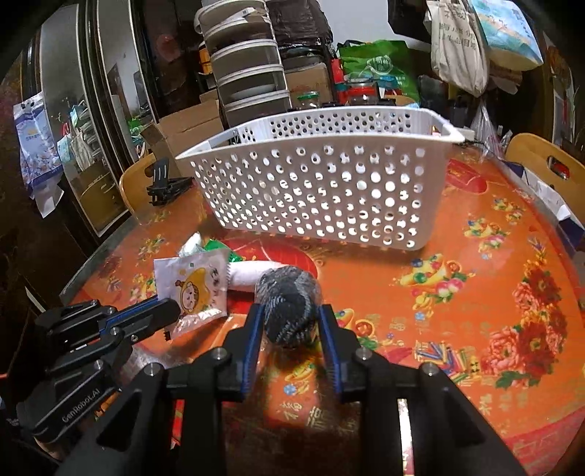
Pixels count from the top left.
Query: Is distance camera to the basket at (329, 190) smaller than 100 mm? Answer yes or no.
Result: No.
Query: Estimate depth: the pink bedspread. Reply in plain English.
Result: This image doesn't seem to have a pink bedspread in it.
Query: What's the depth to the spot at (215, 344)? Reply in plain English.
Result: The z-distance from the camera to the spot at (215, 344) is 181 mm.
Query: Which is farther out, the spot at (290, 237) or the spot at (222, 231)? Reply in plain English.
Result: Of the spot at (290, 237) and the spot at (222, 231), the one sitting further away is the spot at (222, 231).
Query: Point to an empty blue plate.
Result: I can't find the empty blue plate in this picture.
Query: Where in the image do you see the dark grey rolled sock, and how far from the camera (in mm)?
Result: (287, 304), 120 mm
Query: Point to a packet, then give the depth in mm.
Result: (190, 289), 151 mm
